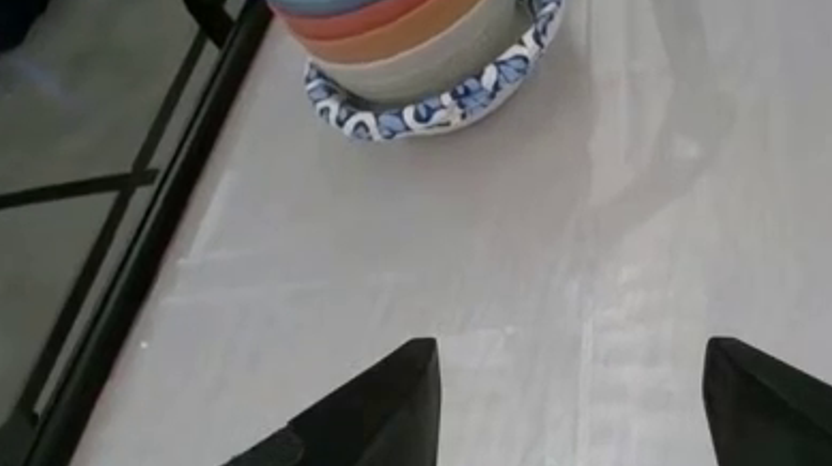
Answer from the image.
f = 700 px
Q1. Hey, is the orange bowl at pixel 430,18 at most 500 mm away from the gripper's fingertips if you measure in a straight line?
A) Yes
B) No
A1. A

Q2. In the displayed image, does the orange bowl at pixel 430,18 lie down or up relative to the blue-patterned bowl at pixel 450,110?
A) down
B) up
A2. B

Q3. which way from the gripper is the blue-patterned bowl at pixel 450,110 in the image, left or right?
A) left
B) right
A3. A

